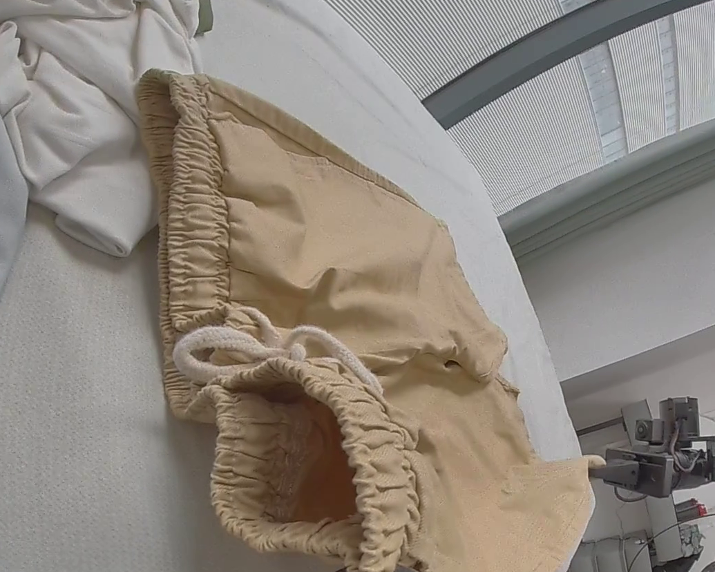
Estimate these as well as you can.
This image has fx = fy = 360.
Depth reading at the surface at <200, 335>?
~123 millimeters
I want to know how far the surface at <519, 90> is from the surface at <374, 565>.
~1647 millimeters
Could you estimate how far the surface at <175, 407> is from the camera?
~130 millimeters
